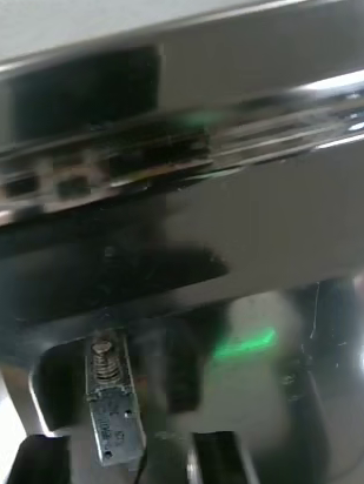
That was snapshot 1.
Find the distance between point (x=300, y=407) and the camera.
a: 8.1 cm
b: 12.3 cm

b: 12.3 cm

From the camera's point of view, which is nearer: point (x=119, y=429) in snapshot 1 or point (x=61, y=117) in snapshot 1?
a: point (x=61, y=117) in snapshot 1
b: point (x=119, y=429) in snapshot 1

a: point (x=61, y=117) in snapshot 1

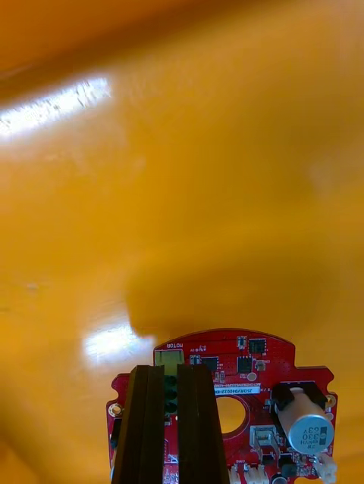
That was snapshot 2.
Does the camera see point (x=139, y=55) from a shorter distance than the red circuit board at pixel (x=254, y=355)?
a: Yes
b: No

a: Yes

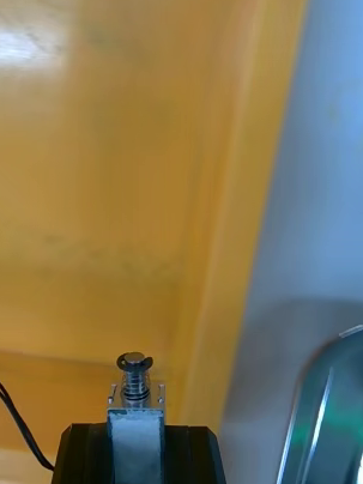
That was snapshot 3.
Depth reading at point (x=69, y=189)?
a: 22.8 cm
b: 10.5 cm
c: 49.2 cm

a: 22.8 cm

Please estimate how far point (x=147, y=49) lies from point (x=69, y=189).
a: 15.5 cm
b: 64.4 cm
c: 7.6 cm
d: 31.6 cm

c: 7.6 cm

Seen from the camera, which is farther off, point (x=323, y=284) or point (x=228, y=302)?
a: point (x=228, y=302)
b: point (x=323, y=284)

b: point (x=323, y=284)

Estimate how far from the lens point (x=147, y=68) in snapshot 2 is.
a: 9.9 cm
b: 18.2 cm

a: 9.9 cm

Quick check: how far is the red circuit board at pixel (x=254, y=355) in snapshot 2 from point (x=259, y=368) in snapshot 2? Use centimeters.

0.6 cm

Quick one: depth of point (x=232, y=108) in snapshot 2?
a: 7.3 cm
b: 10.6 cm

b: 10.6 cm

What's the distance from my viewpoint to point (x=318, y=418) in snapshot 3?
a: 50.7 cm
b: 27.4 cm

b: 27.4 cm

